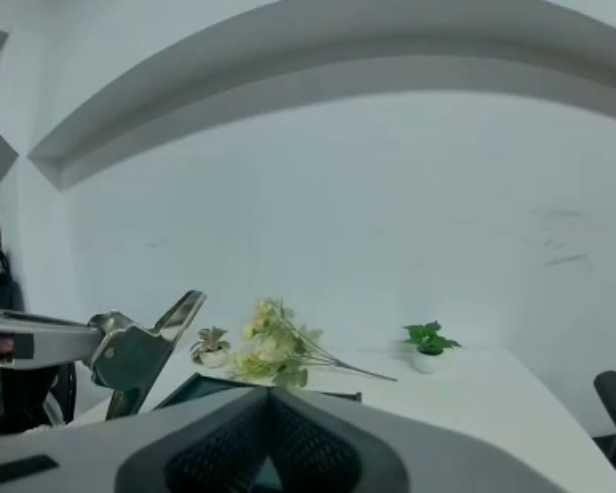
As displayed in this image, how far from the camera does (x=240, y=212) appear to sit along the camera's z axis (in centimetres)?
55.6

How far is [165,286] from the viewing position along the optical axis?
0.62 metres

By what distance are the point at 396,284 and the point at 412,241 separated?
0.10m

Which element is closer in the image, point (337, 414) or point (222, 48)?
point (337, 414)

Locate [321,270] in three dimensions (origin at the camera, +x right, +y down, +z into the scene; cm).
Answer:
(3.0, 5.2, 52.7)

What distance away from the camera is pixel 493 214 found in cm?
44.9

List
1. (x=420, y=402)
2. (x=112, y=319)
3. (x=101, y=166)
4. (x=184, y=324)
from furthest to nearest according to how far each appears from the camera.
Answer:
(x=101, y=166) → (x=420, y=402) → (x=184, y=324) → (x=112, y=319)

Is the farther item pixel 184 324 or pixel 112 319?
pixel 184 324

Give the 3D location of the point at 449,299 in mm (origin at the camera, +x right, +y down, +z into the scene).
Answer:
(302, 106, 479)

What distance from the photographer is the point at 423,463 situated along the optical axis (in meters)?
0.05

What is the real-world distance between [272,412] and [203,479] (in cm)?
4.2

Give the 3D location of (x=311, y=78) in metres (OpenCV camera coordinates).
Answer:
(0.017, -0.379, 0.499)

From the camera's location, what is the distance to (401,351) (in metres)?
0.49

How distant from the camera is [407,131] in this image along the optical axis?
0.47 metres

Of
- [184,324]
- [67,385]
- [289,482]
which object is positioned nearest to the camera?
[289,482]

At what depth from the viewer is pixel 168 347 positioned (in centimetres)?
18.4

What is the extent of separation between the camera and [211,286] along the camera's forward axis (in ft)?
1.92

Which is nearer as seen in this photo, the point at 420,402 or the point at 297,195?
the point at 420,402

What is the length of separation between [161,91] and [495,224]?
2.889 ft

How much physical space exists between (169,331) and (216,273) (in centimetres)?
40.3

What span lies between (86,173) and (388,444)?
1084mm

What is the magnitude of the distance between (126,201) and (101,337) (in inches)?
26.10

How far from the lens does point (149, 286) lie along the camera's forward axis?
0.63m
